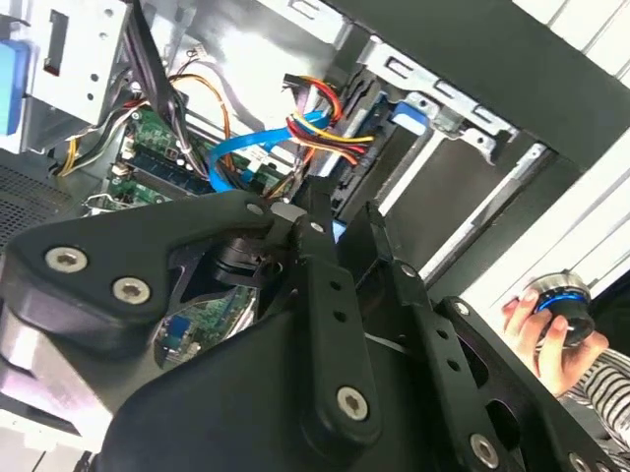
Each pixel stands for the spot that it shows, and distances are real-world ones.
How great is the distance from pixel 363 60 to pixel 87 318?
15.1 cm

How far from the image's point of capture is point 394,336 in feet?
0.329

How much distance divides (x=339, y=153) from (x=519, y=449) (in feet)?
0.499

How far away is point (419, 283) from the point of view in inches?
4.63

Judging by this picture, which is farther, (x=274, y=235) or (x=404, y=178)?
(x=404, y=178)

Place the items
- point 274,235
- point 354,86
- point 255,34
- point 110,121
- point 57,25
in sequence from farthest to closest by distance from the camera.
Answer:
point 110,121 → point 255,34 → point 354,86 → point 57,25 → point 274,235

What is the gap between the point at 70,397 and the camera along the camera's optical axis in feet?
0.207

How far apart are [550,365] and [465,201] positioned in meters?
0.298

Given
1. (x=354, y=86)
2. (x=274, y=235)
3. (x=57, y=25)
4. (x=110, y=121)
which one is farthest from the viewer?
(x=110, y=121)

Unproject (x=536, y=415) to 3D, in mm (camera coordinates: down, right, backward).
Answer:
(40, 50, -86)

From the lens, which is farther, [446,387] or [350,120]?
[350,120]

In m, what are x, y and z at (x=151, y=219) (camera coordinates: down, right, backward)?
(-0.003, -0.035, -0.085)

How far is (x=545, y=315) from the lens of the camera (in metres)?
0.416

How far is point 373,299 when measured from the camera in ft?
0.393

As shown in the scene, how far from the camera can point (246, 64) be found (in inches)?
12.91

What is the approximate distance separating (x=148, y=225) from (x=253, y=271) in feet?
0.113

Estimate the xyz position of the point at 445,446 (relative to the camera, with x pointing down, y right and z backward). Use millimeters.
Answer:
(36, 23, -66)

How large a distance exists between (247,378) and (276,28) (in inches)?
12.31

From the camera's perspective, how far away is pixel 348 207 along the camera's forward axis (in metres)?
0.226

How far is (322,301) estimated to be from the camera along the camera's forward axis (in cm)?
8.2

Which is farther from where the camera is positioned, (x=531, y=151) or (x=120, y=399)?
(x=531, y=151)

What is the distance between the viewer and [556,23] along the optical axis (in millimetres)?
310

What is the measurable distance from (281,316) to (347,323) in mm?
14
